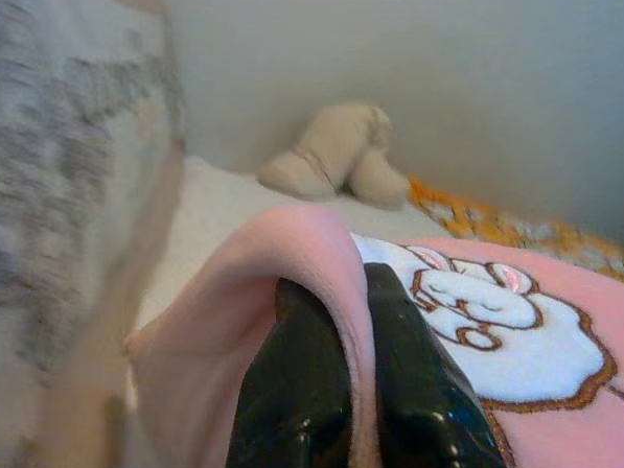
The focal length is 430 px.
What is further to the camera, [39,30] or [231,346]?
[39,30]

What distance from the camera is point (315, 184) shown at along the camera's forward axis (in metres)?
1.12

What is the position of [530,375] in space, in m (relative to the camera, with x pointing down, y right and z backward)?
(0.035, 0.054, -0.105)

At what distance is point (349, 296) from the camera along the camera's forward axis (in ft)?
0.22

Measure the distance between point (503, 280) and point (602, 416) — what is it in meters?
0.06

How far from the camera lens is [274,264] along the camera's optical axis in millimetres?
82

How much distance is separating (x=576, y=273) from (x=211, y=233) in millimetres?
699

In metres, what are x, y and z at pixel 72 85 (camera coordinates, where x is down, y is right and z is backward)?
(-0.122, -0.196, -0.346)

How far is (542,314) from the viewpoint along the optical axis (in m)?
0.13

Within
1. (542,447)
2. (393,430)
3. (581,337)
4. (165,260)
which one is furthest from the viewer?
(165,260)

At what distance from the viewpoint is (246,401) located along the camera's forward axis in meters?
0.06

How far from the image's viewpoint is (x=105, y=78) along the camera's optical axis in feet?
1.47

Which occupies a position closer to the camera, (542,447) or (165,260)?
(542,447)

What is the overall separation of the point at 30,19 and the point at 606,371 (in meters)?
0.34

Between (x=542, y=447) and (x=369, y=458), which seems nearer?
(x=369, y=458)

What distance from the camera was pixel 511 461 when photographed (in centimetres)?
8.2

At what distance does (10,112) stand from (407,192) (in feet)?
3.54

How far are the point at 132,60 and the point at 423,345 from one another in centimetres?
65.1

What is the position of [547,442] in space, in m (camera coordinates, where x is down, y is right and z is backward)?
(0.044, 0.049, -0.088)

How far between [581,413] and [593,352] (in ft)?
0.09

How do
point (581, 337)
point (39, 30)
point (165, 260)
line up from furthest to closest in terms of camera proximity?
point (165, 260) → point (39, 30) → point (581, 337)

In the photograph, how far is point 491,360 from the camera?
0.11 m

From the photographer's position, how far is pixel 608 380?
0.356 ft
